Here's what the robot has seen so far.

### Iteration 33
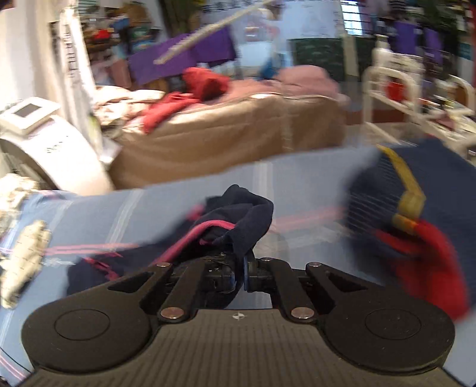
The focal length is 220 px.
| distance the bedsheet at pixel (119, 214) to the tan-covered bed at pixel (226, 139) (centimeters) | 78 |
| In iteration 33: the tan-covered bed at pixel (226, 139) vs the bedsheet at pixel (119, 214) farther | tan-covered bed |

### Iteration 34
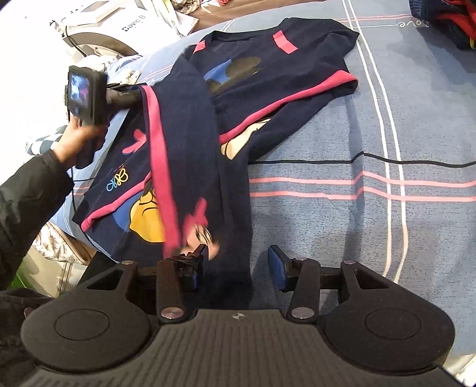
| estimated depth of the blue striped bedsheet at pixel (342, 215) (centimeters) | 16 |
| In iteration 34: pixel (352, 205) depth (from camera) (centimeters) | 16 |
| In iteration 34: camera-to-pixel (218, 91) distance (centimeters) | 30 |

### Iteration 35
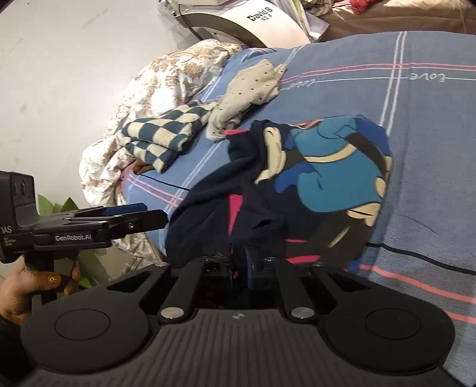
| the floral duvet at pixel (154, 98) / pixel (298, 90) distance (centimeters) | 61 |
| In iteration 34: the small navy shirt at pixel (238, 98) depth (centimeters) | 27 |
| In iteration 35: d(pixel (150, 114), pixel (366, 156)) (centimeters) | 80 |
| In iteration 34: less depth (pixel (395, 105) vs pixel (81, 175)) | pixel (395, 105) |
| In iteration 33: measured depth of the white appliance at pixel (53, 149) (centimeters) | 80 |
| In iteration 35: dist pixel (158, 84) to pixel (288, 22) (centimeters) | 77 |
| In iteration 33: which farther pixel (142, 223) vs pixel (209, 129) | pixel (209, 129) |
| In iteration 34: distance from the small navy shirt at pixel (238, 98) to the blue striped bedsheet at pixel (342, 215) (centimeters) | 20 |
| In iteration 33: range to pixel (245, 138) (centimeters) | 113 |
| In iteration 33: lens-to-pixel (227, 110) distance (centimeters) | 105 |
